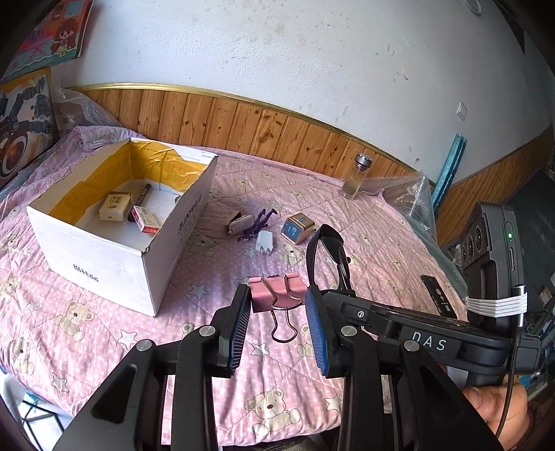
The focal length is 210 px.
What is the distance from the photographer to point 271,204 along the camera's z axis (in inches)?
22.01

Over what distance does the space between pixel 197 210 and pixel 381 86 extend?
33.07 inches

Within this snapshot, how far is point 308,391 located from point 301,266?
235 millimetres

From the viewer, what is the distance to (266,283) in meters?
0.13

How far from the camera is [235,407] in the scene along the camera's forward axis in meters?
0.18

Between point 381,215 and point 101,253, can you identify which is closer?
point 101,253

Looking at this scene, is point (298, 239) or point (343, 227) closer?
point (298, 239)

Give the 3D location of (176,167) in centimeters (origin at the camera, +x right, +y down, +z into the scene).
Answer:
(-22.2, -14.9, 41.4)

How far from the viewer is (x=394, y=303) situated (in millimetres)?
406

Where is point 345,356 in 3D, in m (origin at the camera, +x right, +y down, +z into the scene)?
(0.025, 0.045, 0.067)

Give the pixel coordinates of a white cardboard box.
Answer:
(118, 257)

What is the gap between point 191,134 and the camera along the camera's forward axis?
26.31 inches

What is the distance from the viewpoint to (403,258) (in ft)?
1.89

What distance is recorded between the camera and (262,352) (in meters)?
0.25

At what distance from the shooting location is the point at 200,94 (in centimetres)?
58.0

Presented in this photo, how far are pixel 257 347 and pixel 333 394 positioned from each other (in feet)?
0.41

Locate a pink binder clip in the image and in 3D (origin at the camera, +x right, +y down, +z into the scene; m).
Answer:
(276, 290), at (-0.001, 0.032, 0.122)

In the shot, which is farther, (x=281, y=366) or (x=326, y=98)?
(x=326, y=98)

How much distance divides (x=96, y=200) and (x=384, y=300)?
0.63 metres

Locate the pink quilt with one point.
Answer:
(104, 330)
